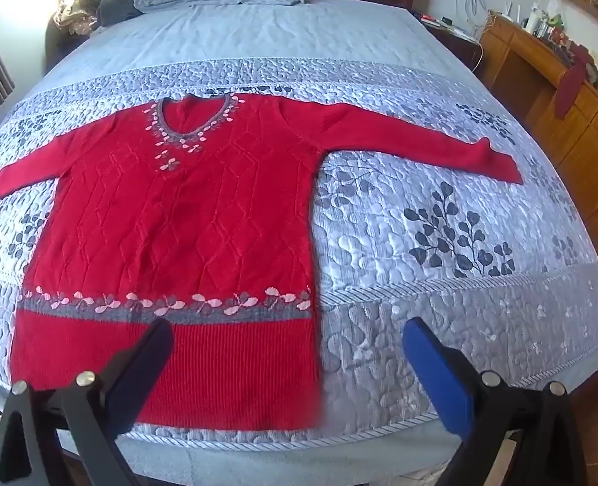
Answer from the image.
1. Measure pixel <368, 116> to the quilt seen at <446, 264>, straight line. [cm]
Approx. 30.9 cm.
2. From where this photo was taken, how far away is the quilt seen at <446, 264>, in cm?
Approx. 32.5 cm.
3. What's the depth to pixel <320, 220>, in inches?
Approx. 13.8 in.
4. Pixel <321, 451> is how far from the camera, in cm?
Approx. 21.6 cm.
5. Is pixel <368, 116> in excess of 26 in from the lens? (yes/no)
No.
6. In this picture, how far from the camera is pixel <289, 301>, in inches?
Approx. 11.1 in.
